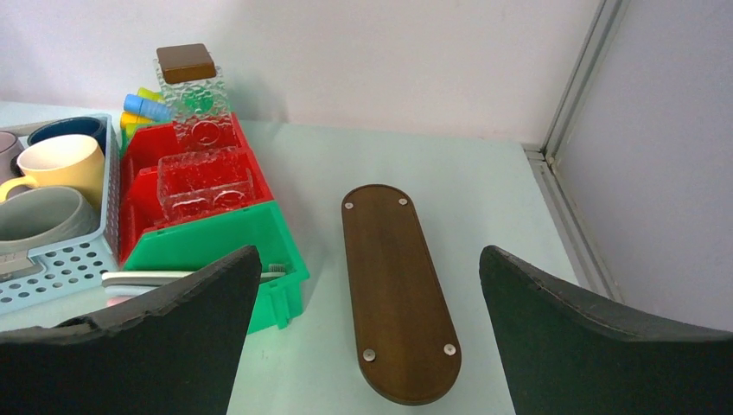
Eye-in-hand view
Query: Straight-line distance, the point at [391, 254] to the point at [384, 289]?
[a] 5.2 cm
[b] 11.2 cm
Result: [a]
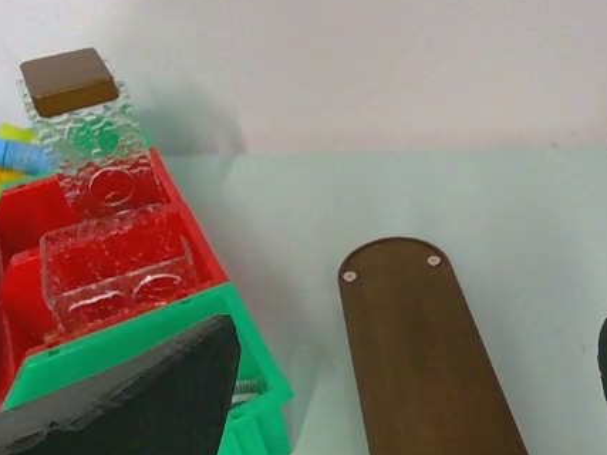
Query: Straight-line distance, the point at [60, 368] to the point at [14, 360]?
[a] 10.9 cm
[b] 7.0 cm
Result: [b]
